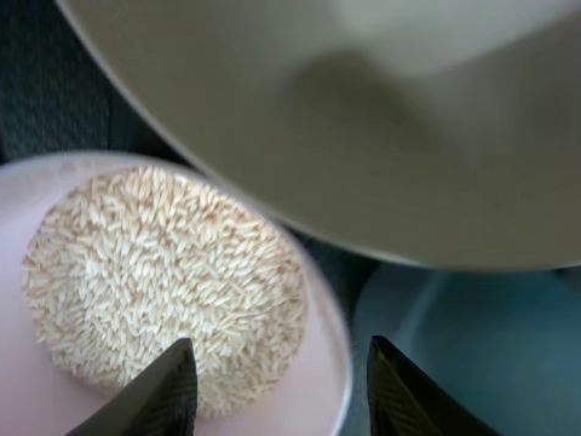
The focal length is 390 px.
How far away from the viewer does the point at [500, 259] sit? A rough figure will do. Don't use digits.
Four inches
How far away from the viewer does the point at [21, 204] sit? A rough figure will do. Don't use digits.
Four inches
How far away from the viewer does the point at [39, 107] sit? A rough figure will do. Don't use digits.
Five inches
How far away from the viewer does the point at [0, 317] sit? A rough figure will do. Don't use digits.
Five inches
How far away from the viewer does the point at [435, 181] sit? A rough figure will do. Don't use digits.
Four inches
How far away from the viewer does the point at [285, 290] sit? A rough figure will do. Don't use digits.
Five inches
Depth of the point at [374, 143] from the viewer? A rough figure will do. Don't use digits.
Five inches
